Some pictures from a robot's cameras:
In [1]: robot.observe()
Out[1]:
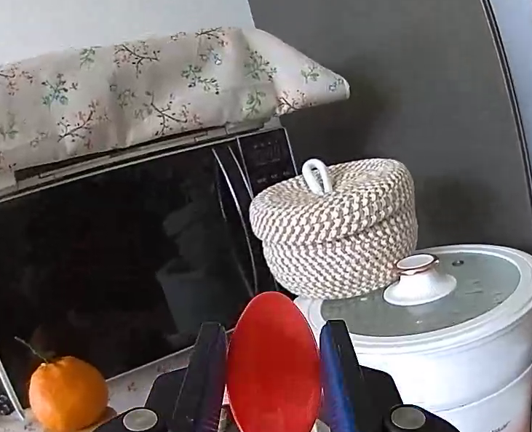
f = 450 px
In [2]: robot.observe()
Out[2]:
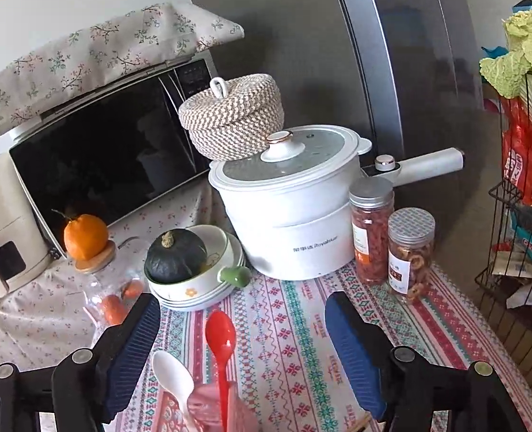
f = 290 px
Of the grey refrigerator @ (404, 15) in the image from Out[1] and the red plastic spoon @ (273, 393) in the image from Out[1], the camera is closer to the red plastic spoon.
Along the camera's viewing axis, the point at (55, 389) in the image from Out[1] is 35.3cm out.
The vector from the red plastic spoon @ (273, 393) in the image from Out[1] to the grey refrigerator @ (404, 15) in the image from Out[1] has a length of 60.4cm.
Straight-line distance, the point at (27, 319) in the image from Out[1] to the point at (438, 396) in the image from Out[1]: 42.2cm.
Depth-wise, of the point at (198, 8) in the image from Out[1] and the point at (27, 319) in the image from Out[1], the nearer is the point at (27, 319) in the image from Out[1].
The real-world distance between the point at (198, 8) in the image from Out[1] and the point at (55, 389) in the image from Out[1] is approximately 79.5cm.
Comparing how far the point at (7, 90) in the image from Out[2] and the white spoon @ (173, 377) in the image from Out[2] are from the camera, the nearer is the white spoon @ (173, 377) in the image from Out[2].
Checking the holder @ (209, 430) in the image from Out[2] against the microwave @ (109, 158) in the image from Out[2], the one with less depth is the holder.
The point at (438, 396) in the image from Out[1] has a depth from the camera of 29.4cm.
